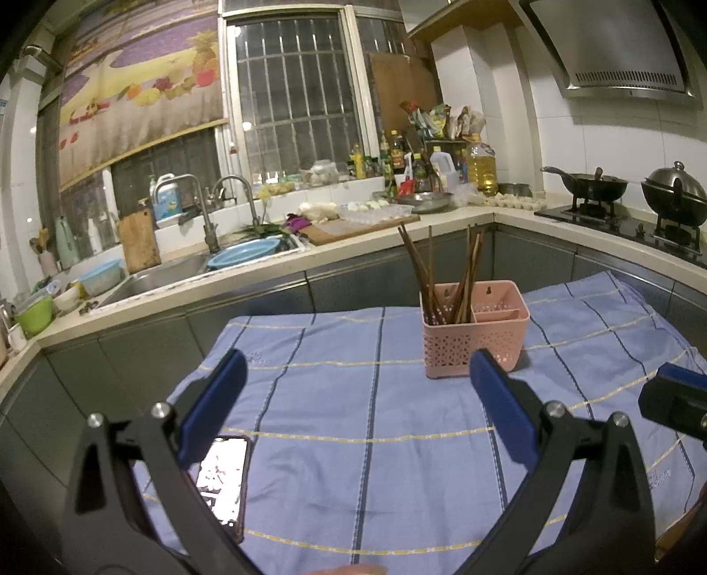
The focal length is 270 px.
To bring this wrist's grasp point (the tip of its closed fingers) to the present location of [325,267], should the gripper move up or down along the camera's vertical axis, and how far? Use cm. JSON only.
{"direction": "up", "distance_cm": 7.0}

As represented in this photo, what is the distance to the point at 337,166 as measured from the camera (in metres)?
1.31

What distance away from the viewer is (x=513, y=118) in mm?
1055

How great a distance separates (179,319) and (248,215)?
1.963 ft

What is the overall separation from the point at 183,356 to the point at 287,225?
2.019 feet

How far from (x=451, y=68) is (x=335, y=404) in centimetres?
164.0

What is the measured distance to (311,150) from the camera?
136.1 cm

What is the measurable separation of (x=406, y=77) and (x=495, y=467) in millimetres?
1723

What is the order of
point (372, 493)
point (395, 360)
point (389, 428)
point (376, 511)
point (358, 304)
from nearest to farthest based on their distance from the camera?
point (376, 511)
point (372, 493)
point (389, 428)
point (395, 360)
point (358, 304)

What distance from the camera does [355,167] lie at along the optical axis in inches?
50.18

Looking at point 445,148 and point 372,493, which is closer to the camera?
point 372,493

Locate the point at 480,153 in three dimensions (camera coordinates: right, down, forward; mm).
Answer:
(551, -564, 1041)

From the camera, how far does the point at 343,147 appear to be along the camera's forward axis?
141.9cm

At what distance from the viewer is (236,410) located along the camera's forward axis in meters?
0.36

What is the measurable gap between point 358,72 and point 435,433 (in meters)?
1.55

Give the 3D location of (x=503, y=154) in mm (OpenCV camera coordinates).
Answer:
(768, -660, 1177)

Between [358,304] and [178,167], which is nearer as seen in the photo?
[358,304]

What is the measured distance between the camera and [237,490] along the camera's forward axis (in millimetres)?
235

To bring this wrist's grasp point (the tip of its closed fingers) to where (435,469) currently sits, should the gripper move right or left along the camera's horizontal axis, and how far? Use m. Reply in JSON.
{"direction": "right", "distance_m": 0.091}

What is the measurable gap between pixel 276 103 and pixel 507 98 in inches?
48.32

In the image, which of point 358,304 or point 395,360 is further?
point 358,304

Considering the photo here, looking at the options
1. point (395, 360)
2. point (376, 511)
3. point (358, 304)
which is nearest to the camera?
point (376, 511)

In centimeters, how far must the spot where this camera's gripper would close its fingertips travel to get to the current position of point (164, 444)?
9.6

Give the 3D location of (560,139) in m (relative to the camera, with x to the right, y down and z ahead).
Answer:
(0.988, -0.685, 0.926)

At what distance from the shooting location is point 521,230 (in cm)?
84.1

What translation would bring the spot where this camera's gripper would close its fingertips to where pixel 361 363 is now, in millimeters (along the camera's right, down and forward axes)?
(6, 107, 316)

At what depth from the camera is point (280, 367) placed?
17.85 inches
